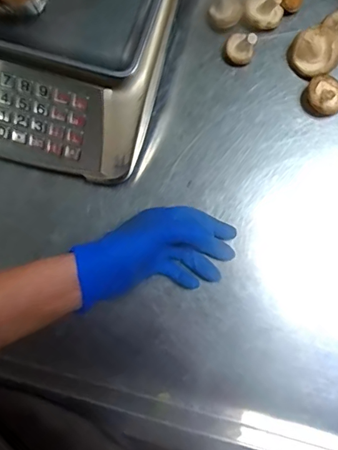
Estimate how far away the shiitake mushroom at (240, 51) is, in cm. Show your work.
Opposite edges: (222, 50), (254, 50)
Actual size ≈ 3.7 cm
Size in pixels = 254 - 222 = 32 px
Focal length ≈ 450 px
Distance = focal length × actual size / size in pixels = 450 × 3.7 / 32 = 52.0 cm
